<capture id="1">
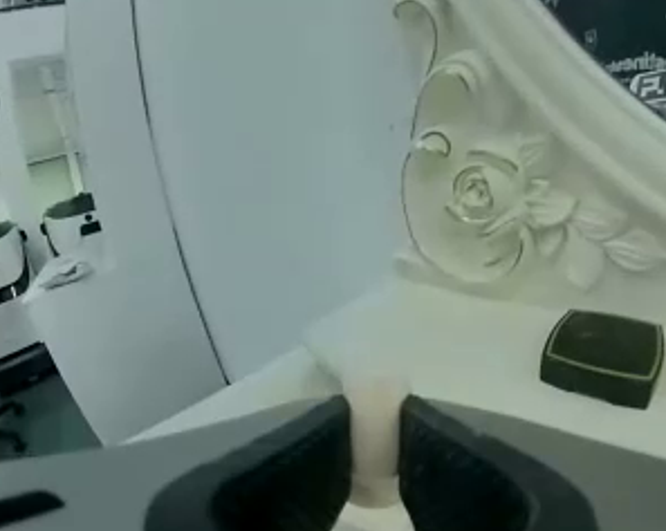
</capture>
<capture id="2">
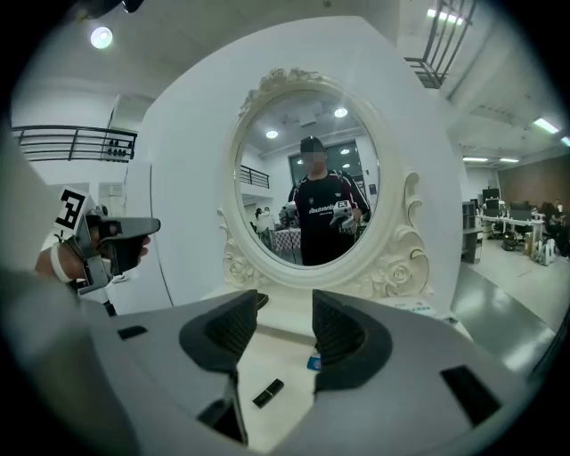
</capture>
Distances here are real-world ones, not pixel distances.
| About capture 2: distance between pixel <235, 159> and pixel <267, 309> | 51 cm |
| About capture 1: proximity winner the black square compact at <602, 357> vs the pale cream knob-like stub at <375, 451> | the pale cream knob-like stub |
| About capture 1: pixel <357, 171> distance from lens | 39 cm |
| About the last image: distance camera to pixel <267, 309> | 36 cm |
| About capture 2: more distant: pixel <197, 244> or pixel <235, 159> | pixel <197, 244> |
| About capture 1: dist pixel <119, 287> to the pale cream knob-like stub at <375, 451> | 134 cm |
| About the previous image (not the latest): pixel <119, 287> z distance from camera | 117 cm |
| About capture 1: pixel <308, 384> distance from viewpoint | 27 cm |
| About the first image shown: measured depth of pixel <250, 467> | 7 cm |
